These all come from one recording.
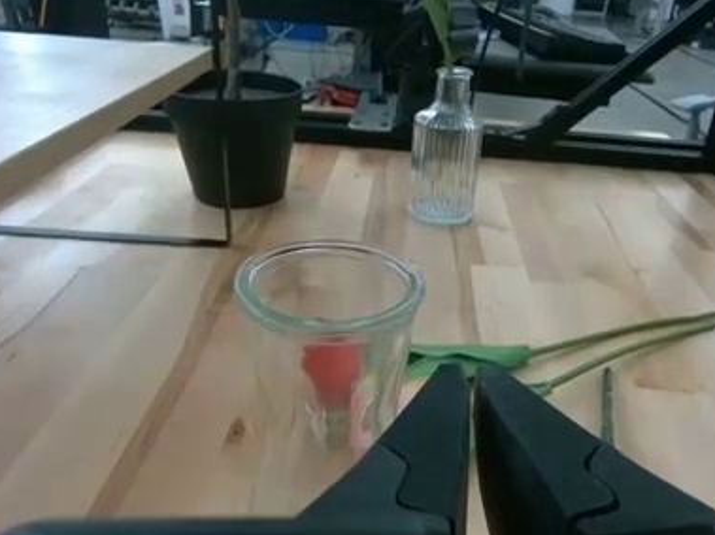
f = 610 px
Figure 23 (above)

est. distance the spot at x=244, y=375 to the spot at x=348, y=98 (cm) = 55
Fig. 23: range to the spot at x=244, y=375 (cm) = 34
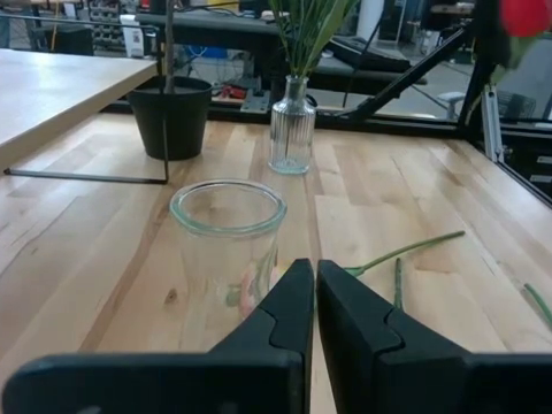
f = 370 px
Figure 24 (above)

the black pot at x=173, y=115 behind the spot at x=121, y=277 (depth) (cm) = 18
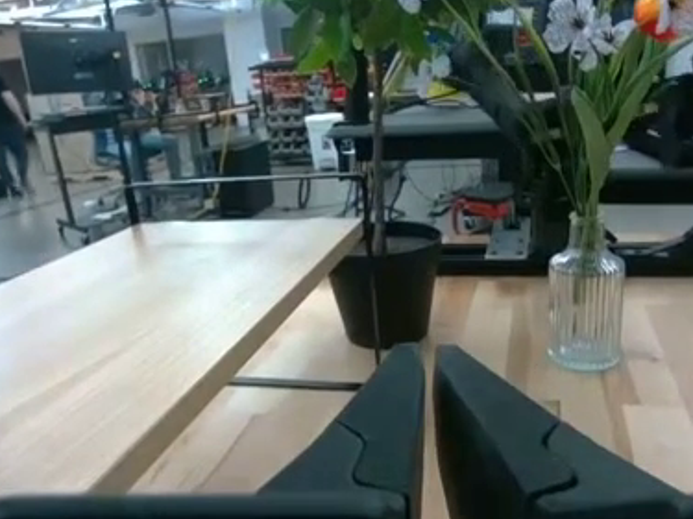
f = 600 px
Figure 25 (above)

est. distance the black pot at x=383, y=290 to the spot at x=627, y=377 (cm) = 23
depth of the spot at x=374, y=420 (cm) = 7
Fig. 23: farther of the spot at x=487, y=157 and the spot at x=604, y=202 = spot at x=487, y=157
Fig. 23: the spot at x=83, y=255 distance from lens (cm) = 45
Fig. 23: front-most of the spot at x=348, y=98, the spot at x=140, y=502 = spot at x=140, y=502
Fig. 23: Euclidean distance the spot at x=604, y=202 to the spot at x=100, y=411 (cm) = 48
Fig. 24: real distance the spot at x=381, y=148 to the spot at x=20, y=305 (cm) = 54
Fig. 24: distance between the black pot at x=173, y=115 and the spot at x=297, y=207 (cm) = 21
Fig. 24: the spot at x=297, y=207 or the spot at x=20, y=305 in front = spot at x=20, y=305
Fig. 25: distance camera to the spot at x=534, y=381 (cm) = 52
